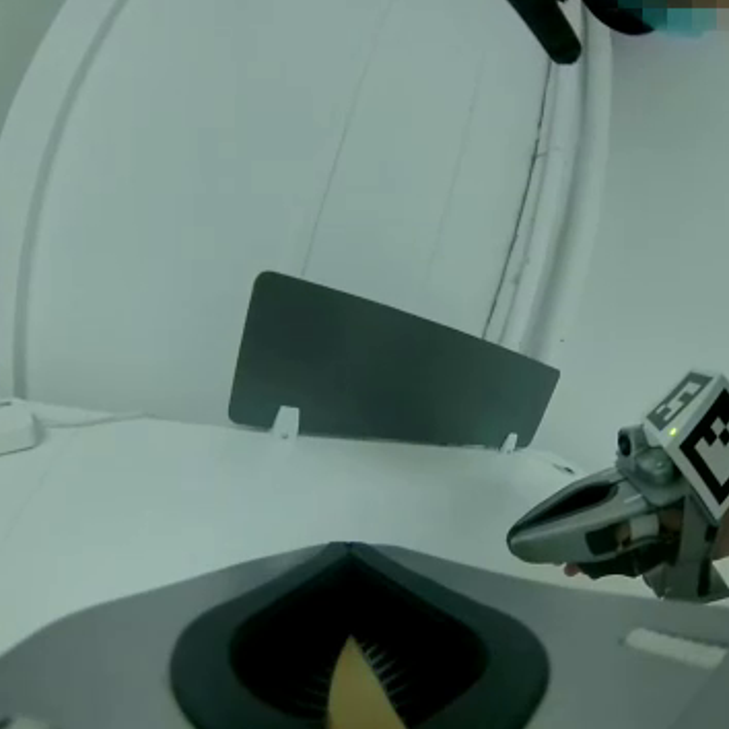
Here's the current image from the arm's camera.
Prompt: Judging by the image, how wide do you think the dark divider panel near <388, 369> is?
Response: roughly 9.5 inches

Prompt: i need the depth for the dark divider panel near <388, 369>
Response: roughly 21.2 inches

